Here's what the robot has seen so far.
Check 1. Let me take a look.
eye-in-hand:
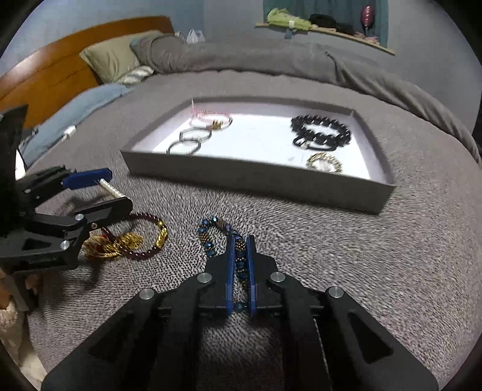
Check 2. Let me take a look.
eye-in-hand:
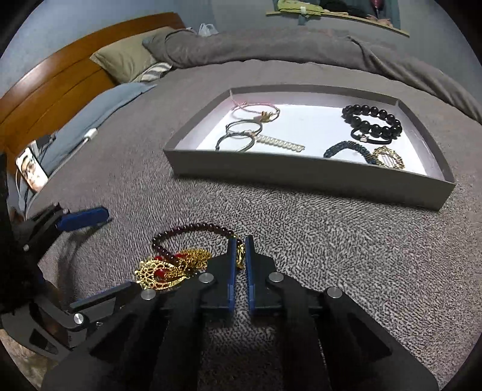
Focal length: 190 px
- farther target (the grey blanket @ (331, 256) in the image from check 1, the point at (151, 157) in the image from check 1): The point at (151, 157) in the image from check 1.
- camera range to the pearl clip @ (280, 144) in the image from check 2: 7.7 inches.
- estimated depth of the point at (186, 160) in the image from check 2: 6.9 inches.
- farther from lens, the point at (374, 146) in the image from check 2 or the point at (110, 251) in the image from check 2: The point at (374, 146) in the image from check 2.
